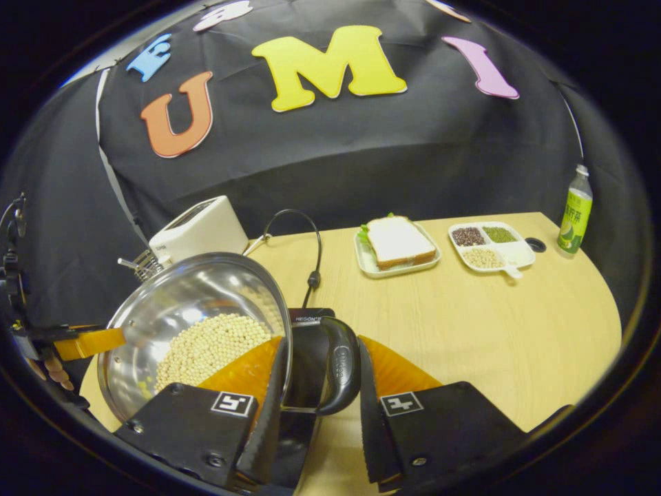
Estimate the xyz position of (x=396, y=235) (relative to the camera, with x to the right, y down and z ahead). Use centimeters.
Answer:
(12.7, -2.6, 41.1)

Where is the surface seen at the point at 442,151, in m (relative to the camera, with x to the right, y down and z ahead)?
(0.308, -0.299, 0.496)

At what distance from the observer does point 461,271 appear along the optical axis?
0.34 m

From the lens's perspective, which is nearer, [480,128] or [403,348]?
[403,348]

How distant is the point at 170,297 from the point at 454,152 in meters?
0.72

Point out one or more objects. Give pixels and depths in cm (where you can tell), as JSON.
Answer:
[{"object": "black cable", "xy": [314, 275]}, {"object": "green bottle", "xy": [573, 209]}, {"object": "pot", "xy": [177, 311], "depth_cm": 23.4}, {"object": "sandwich plate", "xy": [398, 245], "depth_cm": 38.7}]

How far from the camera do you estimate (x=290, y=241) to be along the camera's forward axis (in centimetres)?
55.1

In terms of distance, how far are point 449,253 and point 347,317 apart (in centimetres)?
24.4

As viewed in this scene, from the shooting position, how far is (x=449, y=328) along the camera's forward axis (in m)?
0.25

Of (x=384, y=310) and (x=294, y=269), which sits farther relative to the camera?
(x=294, y=269)

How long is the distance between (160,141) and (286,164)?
46.3 centimetres

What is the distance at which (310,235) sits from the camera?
0.56 m

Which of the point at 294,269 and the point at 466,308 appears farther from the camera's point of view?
the point at 294,269

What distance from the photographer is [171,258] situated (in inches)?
13.63

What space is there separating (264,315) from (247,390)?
140mm

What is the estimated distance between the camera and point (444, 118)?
440 millimetres

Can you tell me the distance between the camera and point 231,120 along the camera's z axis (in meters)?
0.48

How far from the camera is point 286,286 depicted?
398mm
